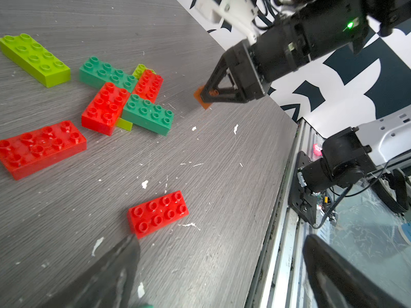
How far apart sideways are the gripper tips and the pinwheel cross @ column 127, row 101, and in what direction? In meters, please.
left 0.125 m
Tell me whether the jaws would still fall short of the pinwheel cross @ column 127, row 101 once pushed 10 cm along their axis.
yes
